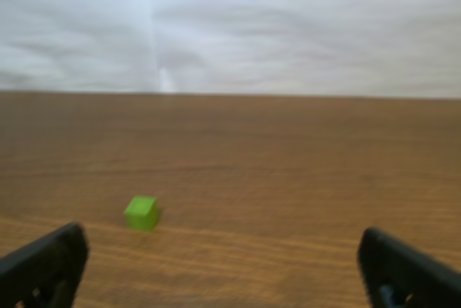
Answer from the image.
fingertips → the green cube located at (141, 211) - 234 mm
